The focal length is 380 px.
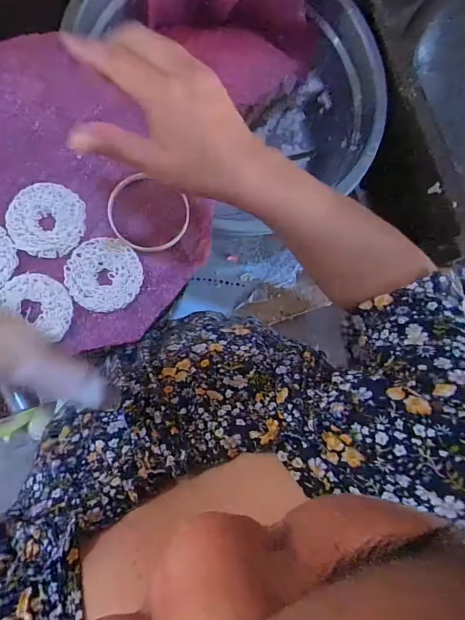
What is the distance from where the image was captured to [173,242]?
1.419ft

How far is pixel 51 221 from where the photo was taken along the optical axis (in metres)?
0.422

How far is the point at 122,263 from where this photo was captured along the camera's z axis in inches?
16.77

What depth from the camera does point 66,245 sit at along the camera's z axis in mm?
422

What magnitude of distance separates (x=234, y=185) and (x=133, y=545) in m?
0.236

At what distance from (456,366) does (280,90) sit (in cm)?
56.4

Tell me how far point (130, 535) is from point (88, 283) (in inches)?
10.43

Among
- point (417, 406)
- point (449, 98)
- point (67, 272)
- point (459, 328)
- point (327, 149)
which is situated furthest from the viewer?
point (449, 98)

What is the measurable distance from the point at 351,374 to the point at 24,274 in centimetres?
34.9

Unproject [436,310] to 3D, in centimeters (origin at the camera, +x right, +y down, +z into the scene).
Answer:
(15.2, 0.0, 28.7)

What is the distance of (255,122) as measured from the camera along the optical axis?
0.671m

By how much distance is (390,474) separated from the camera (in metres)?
0.212

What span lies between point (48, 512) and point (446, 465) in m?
0.254

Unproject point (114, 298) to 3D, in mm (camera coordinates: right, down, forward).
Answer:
(-130, -13, 421)

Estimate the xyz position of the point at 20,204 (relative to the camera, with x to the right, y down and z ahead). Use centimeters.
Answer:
(-23.0, -11.5, 41.8)

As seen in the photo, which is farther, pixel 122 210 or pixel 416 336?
pixel 122 210

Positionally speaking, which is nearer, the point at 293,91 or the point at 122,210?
the point at 122,210

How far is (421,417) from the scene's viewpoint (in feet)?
0.736

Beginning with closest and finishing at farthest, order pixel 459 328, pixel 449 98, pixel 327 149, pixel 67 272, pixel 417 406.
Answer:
pixel 417 406, pixel 459 328, pixel 67 272, pixel 327 149, pixel 449 98

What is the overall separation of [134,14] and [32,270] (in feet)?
1.251

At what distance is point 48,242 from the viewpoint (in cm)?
41.9

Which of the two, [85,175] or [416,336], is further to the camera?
[85,175]

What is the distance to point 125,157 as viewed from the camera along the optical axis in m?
0.246
